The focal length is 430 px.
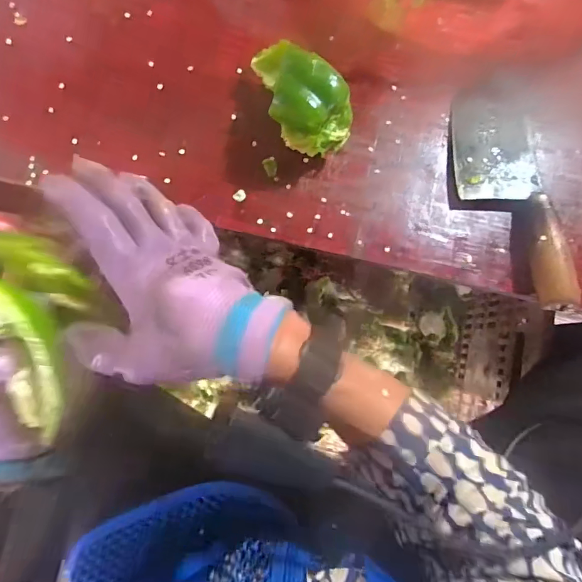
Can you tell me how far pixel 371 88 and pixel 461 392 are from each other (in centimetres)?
46.8

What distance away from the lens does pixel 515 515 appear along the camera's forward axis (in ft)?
0.814

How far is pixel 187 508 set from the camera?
378 mm

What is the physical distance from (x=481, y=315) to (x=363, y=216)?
1.193 ft

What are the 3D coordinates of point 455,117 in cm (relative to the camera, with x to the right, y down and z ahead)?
(15.8, -16.6, 39.9)

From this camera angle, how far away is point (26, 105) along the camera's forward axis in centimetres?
38.0

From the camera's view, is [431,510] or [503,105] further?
[503,105]

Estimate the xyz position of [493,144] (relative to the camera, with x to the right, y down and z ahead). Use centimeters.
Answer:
(18.9, -13.7, 39.1)

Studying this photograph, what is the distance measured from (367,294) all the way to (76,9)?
494mm

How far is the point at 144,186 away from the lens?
0.950 ft

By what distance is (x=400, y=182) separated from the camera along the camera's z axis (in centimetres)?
38.7

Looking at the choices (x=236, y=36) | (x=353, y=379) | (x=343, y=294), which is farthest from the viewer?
(x=343, y=294)

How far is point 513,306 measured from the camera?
22.05 inches

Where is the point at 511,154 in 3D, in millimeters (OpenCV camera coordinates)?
(204, -126, 388)

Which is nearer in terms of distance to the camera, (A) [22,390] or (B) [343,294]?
(A) [22,390]

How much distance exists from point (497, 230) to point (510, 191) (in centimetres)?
3.6

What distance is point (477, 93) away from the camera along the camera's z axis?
1.324ft

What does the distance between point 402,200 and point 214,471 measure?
0.984 ft

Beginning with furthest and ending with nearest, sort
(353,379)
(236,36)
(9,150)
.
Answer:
(236,36)
(9,150)
(353,379)

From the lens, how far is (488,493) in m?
0.253

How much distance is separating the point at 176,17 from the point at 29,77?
151mm

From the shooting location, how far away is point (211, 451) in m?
0.411

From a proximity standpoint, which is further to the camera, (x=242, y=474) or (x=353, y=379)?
(x=242, y=474)
